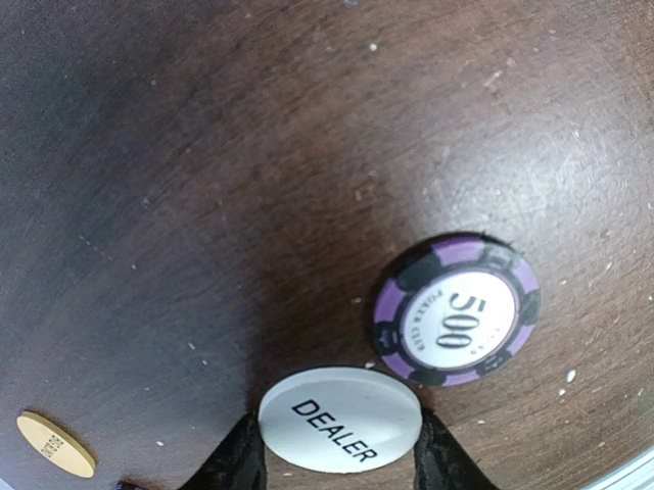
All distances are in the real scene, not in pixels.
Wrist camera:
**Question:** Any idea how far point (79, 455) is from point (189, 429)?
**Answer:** 8.3 cm

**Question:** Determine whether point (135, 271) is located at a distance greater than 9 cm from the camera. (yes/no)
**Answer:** no

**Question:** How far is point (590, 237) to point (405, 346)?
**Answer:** 5.2 cm

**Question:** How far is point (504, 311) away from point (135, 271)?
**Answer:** 8.6 cm

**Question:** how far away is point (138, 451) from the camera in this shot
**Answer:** 10.7 cm

